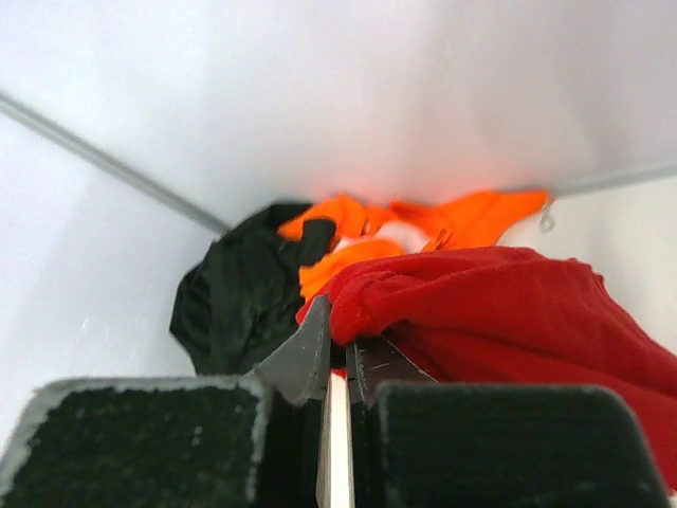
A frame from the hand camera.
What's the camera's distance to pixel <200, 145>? 746 millimetres.
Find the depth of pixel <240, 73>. Somewhere near 562 millimetres.
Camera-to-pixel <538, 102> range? 497 millimetres from the camera.
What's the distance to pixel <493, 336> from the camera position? I'd estimate 127 millimetres.
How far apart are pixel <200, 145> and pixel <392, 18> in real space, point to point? roughly 441 millimetres
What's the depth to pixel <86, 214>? Close to 831 millimetres.
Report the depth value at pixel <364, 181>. About 748 millimetres from the camera.
